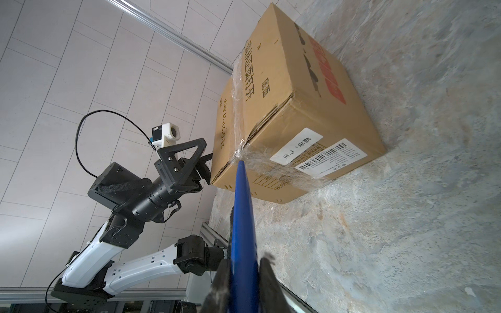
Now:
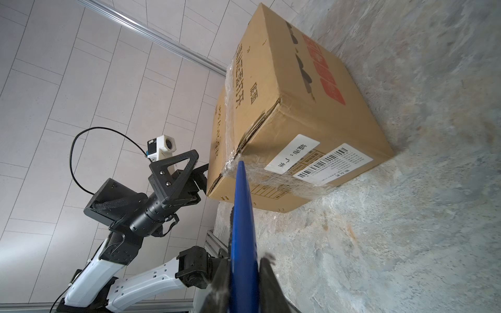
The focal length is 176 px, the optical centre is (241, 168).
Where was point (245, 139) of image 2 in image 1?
[256, 130]
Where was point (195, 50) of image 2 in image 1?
[197, 42]
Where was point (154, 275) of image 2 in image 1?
[152, 261]
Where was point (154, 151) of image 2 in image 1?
[159, 138]
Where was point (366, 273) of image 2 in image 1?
[355, 256]
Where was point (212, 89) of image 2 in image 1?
[212, 83]
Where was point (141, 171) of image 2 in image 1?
[139, 160]
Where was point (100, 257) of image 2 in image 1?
[101, 240]
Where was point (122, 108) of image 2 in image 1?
[121, 96]
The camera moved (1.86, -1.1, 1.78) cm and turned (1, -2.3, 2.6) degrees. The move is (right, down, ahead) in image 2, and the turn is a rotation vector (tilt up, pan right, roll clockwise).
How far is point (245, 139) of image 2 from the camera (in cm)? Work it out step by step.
Match in image 1: (256, 130)
Lens distortion: small
With the camera's turn undone = (256, 130) rotated by (-1, 2.3, -2.6) degrees = (261, 132)
Parallax in x = 261 - 245 = 16 px
Pixels from centre = 261 - 241 = 20 px
Depth = (focal length × move right - pixels from centre × move ahead) / parallax = (176 × 1.86 - 20 × 1.78) / 16 = (327.36 - 35.6) / 16 = 291.76 / 16 = 18.2 cm
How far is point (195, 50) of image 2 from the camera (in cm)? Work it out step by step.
Match in image 1: (197, 42)
Lens distortion: small, but non-square pixels can throw off triangulation
Depth by eye ≈ 82.2 cm
